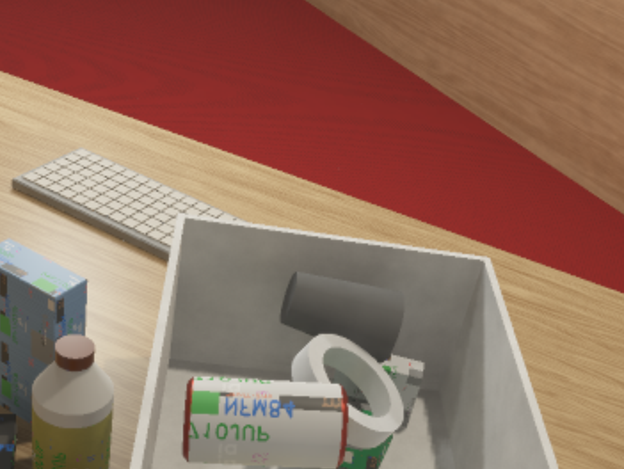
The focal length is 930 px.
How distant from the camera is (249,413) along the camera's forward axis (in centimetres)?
67.7

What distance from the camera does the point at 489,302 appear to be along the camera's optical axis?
33.53 inches

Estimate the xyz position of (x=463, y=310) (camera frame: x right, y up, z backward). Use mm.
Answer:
(151, -76, -920)

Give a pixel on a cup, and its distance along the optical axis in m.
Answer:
(345, 311), 0.828 m

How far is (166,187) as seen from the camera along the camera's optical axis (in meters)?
1.216

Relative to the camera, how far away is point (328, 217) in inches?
49.59

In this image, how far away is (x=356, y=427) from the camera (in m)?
0.748

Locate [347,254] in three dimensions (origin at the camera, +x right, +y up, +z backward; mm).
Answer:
(34, -20, -884)

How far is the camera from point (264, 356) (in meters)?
0.945

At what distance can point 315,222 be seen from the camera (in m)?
1.241

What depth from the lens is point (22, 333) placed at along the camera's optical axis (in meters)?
0.787
